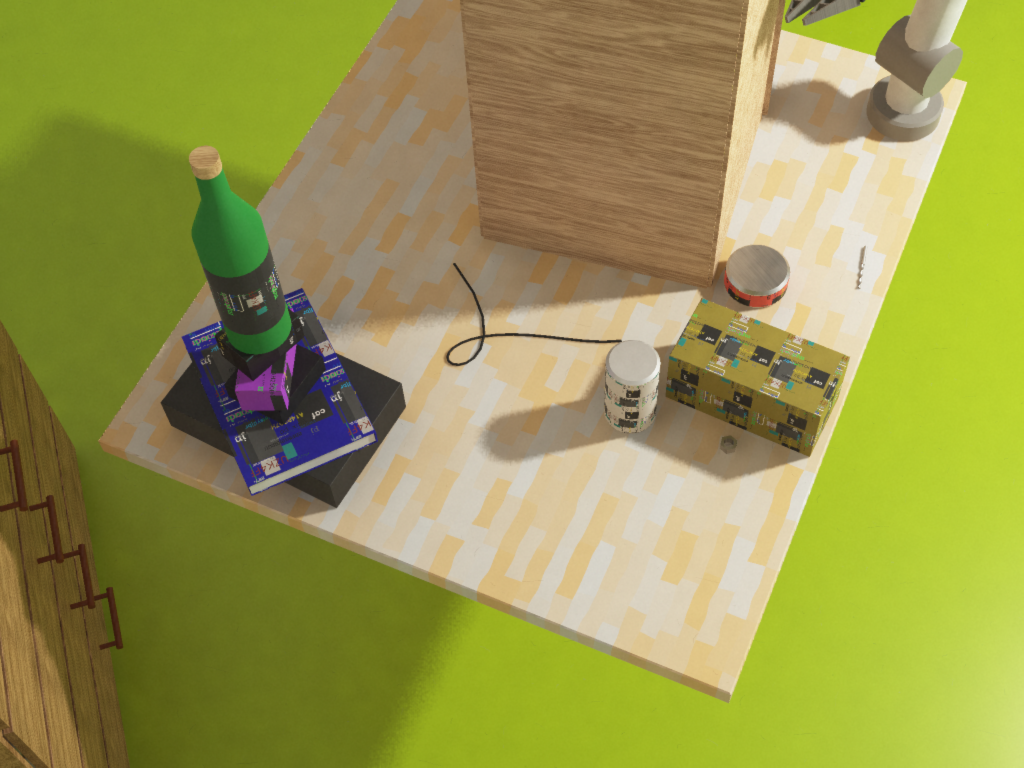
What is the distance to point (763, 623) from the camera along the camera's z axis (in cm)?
239.3

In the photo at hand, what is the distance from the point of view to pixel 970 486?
251.1 cm

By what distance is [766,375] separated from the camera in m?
1.78

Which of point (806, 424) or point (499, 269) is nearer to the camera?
point (806, 424)

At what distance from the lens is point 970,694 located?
2.32 metres

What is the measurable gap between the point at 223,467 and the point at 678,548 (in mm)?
579

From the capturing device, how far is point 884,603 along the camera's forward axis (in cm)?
240.3

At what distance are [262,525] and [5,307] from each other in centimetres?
71.1

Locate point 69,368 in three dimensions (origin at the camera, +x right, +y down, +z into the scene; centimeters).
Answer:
(-81.6, -2.9, 270.9)

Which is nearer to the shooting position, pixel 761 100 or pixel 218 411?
pixel 218 411

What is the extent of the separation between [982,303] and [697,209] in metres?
1.08

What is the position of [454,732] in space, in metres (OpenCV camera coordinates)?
(-0.091, 0.549, 2.315)

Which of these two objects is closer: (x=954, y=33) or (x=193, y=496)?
(x=193, y=496)

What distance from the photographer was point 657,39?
1.62m

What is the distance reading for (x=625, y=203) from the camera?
1.88 meters

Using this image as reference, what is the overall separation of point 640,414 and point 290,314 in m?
0.45

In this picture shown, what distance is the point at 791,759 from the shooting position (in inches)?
89.45
